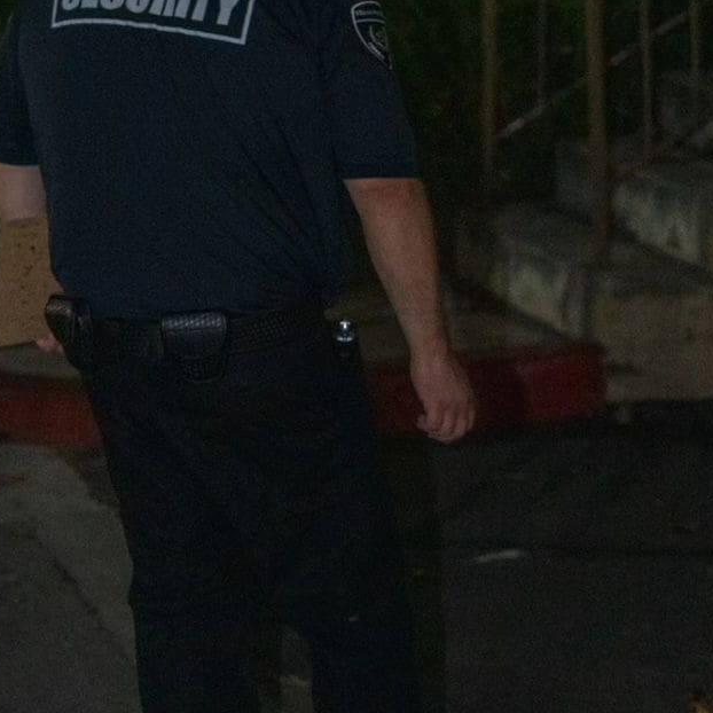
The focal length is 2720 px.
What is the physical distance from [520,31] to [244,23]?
5541 mm

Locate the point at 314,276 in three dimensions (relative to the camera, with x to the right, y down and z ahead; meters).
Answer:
(-0.07, -0.13, 4.38)

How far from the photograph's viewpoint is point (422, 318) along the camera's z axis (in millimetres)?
4306

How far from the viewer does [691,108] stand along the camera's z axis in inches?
351

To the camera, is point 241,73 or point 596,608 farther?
point 596,608

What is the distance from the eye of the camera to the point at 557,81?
959 cm

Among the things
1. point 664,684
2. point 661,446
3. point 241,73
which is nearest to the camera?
point 241,73

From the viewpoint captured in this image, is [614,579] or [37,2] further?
[614,579]

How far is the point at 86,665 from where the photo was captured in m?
5.95

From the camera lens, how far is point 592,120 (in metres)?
8.34

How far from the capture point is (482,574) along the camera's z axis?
21.6 feet

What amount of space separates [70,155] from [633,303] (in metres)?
3.94

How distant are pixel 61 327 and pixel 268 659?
164cm

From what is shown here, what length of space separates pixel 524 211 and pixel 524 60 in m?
0.66

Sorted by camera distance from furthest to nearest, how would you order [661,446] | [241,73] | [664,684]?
[661,446]
[664,684]
[241,73]

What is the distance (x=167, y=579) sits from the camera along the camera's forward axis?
450 cm

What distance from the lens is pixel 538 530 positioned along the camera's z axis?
22.8ft

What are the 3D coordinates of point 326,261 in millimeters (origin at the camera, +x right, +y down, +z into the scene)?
(-49, -152, 4373)

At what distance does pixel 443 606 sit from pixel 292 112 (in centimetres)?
236

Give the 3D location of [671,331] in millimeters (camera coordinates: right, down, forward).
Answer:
(931, -73, 8096)

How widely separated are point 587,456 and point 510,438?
0.30m

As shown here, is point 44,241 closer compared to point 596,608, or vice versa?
point 44,241

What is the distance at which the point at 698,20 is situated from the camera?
877 cm
